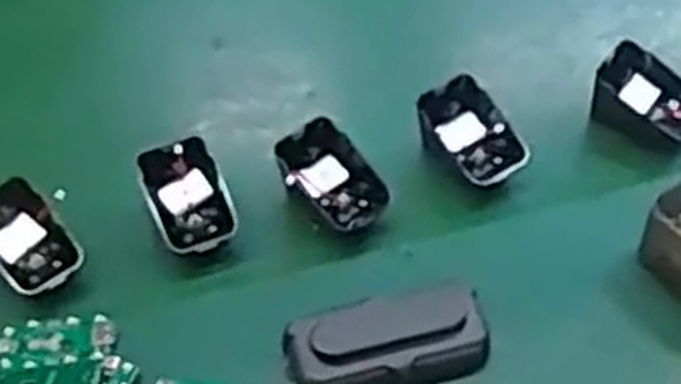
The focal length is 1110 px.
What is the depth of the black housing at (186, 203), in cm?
64.1
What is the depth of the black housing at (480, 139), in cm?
66.5
